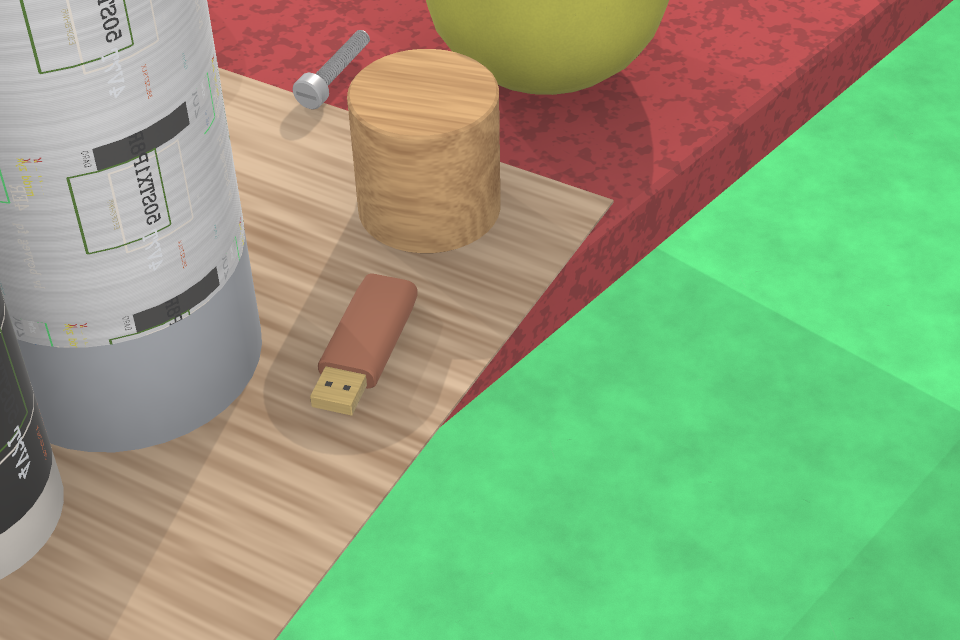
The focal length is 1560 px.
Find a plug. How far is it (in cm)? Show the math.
Position in the image: (363, 342)
Opposite edges: (335, 331), (388, 357)
Apparent size = √((388 − 335)² + (357 − 331)²) = 59 px
Actual size ≈ 1.7 cm
Depth = focal length × actual size ÷ apparent size = 1560 × 1.7 ÷ 59 = 44.9 cm
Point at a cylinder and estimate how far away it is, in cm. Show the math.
Position in the image: (426, 149)
Opposite edges: (421, 49), (426, 252)
Apparent size = √((426 − 421)² + (252 − 49)²) = 203 px
Actual size ≈ 6.1 cm
Depth = focal length × actual size ÷ apparent size = 1560 × 6.1 ÷ 203 = 46.9 cm
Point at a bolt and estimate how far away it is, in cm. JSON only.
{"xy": [318, 83], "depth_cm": 52.2}
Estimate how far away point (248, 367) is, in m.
0.43
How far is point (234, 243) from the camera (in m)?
0.41
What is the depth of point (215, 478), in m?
0.41
